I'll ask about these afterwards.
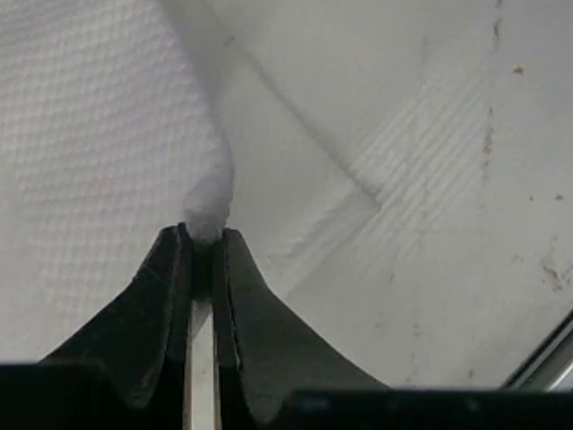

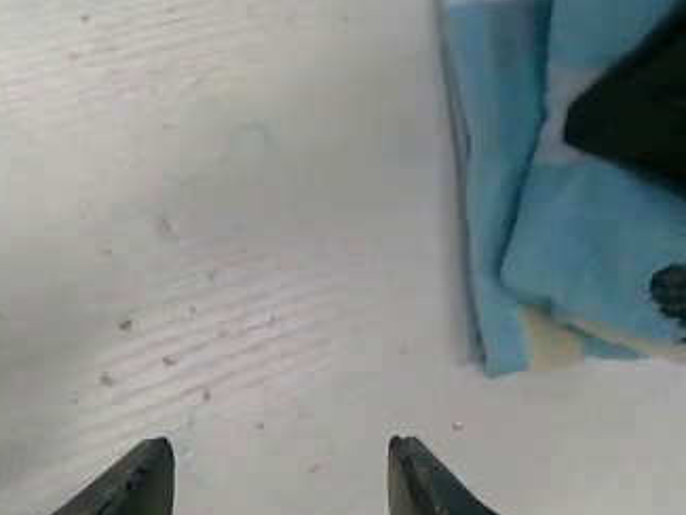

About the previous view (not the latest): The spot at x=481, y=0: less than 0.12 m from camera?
No.
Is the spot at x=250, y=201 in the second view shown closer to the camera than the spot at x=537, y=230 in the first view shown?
Yes.
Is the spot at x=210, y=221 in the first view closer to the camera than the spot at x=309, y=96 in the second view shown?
Yes.
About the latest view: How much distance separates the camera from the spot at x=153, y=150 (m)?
0.225 m.
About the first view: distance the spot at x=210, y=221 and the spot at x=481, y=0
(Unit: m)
0.188 m.
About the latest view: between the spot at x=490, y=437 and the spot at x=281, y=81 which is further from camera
The spot at x=490, y=437.
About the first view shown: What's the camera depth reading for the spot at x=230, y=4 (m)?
0.284 m.
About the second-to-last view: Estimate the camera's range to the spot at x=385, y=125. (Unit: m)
0.296 m.
